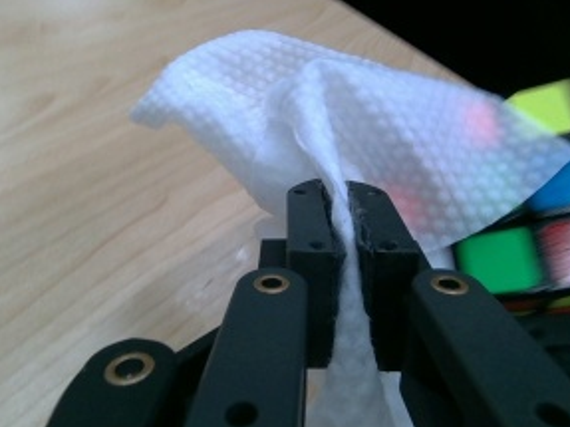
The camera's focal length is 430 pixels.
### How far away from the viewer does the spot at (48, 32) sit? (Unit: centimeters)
Somewhere near 27.7 centimeters.

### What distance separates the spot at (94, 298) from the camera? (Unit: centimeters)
About 17.5 centimeters.

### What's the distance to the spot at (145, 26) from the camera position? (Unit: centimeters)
Depth: 31.5 centimeters.

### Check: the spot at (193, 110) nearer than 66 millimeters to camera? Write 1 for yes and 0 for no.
0

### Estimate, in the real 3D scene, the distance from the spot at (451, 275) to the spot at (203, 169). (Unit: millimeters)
It comes to 184 millimeters.

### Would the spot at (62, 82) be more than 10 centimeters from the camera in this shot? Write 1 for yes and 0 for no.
1

